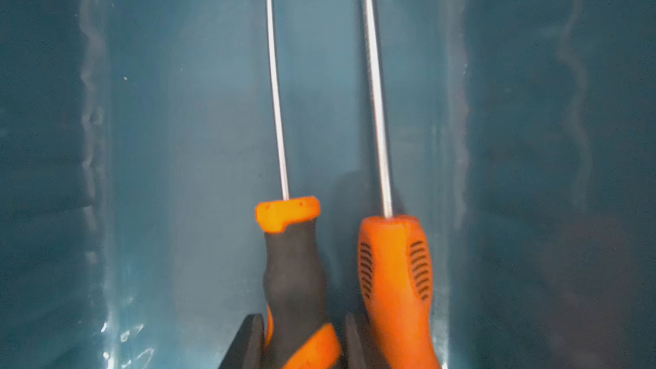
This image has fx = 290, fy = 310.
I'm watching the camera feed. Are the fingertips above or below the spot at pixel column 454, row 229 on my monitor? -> In the photo, the fingertips are below the spot at pixel column 454, row 229.
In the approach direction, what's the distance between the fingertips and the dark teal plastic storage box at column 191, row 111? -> About 45 millimetres along the axis.
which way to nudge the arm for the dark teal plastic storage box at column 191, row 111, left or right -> It's left for the dark teal plastic storage box at column 191, row 111.
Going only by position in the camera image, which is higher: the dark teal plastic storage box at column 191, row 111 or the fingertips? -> In the camera image, the dark teal plastic storage box at column 191, row 111 appears higher than the fingertips.
